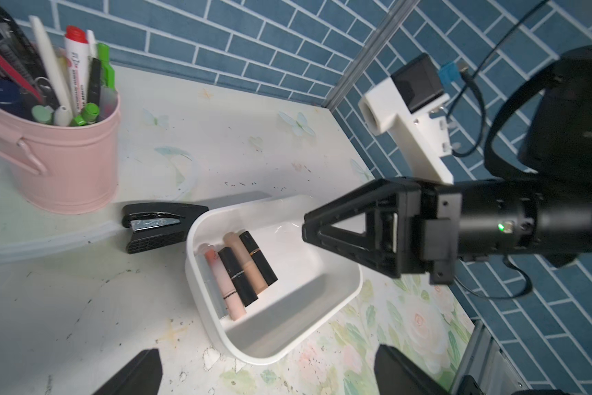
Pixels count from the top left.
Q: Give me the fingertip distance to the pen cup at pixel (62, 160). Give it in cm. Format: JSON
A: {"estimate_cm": 22.2}
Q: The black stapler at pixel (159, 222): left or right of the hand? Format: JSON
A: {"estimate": "left"}
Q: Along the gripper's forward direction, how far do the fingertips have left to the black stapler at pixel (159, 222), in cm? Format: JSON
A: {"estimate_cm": 18.1}
